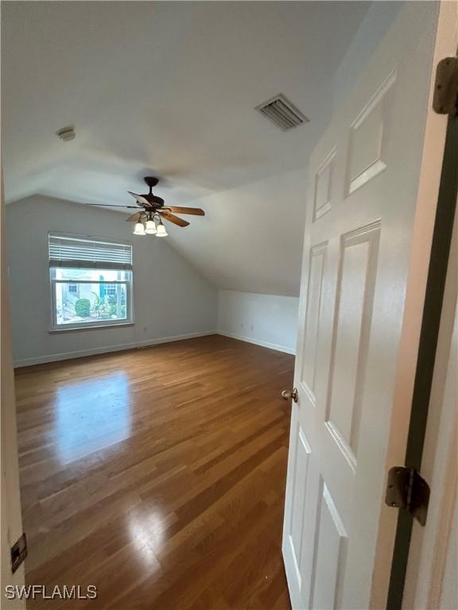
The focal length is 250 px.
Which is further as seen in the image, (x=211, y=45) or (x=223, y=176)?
(x=223, y=176)

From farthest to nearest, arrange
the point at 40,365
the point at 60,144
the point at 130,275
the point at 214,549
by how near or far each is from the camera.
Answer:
the point at 130,275, the point at 40,365, the point at 60,144, the point at 214,549

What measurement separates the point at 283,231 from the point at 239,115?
172 centimetres

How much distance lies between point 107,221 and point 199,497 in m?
4.21

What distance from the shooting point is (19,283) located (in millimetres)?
3480

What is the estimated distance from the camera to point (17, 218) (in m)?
3.38

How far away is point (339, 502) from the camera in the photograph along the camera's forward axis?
0.68 meters

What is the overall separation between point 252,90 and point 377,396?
1.70m

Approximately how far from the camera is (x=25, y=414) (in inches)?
98.0

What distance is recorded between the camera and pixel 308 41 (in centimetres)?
112

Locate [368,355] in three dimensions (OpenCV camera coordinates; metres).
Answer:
(0.32, 0.12, 0.56)

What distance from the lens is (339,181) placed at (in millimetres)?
780

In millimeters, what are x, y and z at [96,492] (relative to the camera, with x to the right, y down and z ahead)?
(-880, 1245, 1644)

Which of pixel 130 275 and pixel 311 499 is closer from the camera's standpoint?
pixel 311 499

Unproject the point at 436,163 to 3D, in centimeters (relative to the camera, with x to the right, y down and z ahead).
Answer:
(35, -24, 42)

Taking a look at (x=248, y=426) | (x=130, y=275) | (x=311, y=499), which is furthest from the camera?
(x=130, y=275)

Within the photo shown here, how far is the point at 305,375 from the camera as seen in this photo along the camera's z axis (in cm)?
108

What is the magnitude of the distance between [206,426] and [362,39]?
9.16ft

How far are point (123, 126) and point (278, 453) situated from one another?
2773mm

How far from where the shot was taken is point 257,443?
2156 mm

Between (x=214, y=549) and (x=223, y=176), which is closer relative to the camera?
(x=214, y=549)

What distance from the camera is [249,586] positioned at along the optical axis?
116cm
